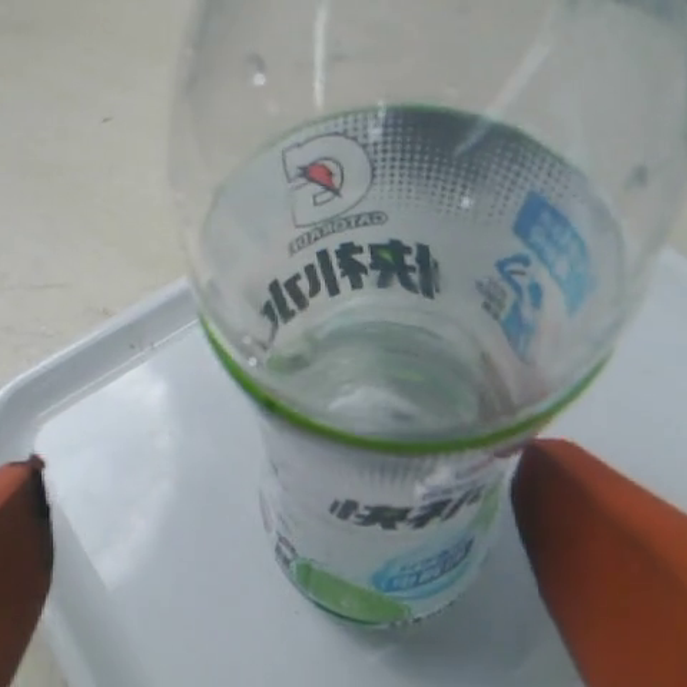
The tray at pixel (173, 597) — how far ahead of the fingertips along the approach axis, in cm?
The tray at pixel (173, 597) is 7.5 centimeters ahead.
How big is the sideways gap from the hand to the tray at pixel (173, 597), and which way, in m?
It comes to 0.035 meters to the left.
